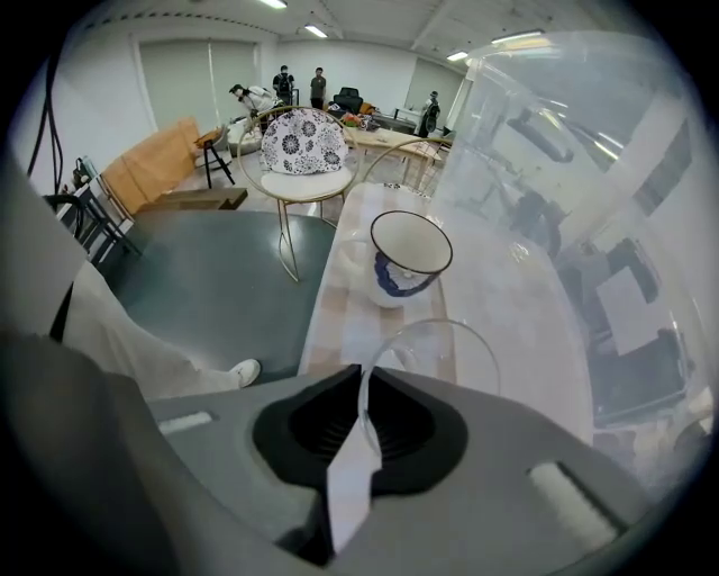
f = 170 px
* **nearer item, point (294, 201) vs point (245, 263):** point (294, 201)
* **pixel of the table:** (338, 316)
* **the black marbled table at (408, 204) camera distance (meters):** Not in this picture
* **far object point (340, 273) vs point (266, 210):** point (266, 210)
